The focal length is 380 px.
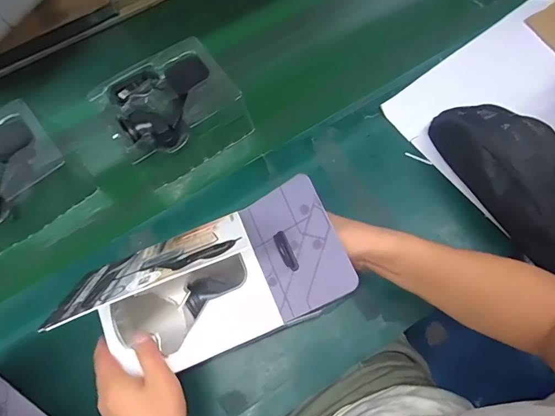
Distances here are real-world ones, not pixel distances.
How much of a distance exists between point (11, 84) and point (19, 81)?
15mm

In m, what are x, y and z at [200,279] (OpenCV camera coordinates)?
(-0.096, 0.090, 0.482)

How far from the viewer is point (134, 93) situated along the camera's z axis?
1.992ft

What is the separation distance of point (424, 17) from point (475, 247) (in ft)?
1.875

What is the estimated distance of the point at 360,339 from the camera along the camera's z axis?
52.0cm

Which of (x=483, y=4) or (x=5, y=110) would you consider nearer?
(x=5, y=110)

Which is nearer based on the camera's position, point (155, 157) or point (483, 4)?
point (155, 157)

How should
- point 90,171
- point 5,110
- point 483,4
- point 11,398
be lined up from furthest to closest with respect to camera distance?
point 483,4
point 90,171
point 5,110
point 11,398

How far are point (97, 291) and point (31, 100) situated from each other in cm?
50.4

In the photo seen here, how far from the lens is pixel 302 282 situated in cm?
43.5

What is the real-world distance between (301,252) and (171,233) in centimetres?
25.0

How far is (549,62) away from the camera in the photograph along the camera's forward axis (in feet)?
2.296

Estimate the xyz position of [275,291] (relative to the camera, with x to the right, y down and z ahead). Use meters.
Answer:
(-0.002, 0.099, 0.448)

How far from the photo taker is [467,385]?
1.119 metres

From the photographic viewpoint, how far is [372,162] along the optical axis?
612mm

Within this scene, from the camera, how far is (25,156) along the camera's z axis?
0.618 metres

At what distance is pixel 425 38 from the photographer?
88.1 centimetres

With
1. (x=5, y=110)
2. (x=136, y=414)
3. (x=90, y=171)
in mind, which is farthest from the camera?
(x=90, y=171)

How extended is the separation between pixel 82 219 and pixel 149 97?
22.4 cm

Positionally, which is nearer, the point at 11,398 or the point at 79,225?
the point at 11,398

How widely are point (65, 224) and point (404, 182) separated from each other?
0.538 m

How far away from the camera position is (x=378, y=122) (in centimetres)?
62.8

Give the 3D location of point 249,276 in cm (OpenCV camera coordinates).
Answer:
(-3.4, 8.4, 46.1)
